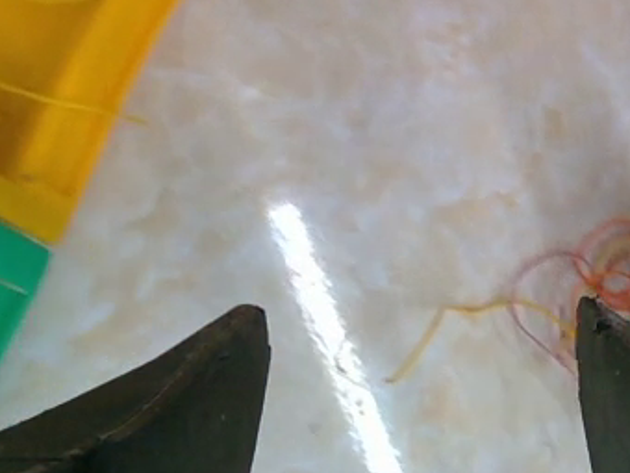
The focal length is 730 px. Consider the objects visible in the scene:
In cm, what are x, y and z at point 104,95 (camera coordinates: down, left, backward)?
(-4.8, 7.1, -25.7)

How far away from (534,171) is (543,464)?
152mm

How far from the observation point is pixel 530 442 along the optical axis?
36.0 cm

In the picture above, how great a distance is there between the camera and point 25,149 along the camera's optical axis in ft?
0.780

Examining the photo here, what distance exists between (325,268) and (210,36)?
0.110 meters

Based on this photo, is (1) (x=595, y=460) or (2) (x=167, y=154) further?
(2) (x=167, y=154)

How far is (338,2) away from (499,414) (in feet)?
0.700

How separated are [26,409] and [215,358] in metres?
0.187

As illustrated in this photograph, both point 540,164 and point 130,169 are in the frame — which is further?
point 540,164

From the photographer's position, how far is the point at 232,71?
31.3 cm

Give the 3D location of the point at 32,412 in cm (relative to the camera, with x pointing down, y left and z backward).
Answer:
(6.3, 10.1, -27.7)

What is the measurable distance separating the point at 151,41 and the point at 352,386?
0.545 ft

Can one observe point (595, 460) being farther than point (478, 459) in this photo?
No

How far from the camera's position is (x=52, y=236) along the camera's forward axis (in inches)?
9.73

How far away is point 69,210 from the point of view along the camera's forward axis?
251 mm

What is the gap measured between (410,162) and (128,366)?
154 mm

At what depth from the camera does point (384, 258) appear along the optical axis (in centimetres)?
33.4

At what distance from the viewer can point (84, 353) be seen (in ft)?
0.932

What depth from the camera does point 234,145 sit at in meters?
0.311

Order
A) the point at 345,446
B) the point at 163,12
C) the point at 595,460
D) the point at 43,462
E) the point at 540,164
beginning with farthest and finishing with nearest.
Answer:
the point at 540,164
the point at 345,446
the point at 163,12
the point at 595,460
the point at 43,462

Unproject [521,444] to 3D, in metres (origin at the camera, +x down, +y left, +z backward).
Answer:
(0.105, -0.105, -0.357)

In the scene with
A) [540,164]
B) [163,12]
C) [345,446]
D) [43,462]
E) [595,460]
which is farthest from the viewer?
[540,164]

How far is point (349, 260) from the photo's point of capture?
1.075 ft
